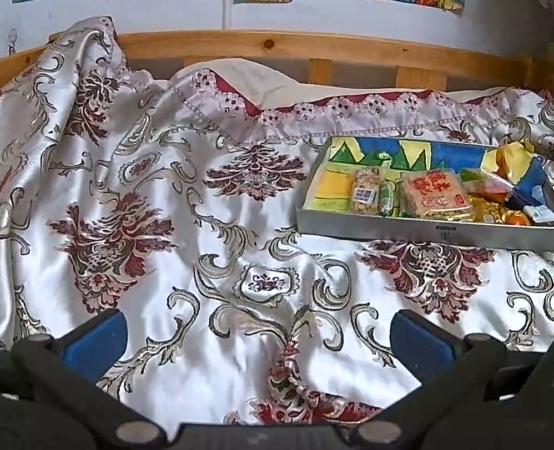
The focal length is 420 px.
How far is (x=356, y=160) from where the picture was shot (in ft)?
2.275

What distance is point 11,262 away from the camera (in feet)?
1.002

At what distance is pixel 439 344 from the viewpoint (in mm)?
105

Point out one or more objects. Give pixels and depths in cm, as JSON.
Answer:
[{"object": "grey tray", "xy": [428, 226], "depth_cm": 47.3}]

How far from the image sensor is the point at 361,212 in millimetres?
515

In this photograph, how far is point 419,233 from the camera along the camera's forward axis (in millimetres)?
482

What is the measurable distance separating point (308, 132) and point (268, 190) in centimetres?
22.8

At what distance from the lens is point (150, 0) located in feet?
2.633

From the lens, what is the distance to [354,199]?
1.742 ft

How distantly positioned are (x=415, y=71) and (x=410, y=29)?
113mm

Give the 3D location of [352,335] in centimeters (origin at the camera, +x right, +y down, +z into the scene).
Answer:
(7.1, 10.3, 37.2)

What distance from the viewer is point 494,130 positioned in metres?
0.697

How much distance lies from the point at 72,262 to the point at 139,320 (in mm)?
95

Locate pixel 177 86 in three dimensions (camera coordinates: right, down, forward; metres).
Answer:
(-0.174, -0.243, 0.681)

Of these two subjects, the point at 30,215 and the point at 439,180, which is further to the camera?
the point at 439,180

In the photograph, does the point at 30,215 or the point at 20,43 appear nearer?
the point at 30,215

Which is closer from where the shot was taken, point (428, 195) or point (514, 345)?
point (514, 345)

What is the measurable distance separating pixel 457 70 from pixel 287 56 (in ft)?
1.266
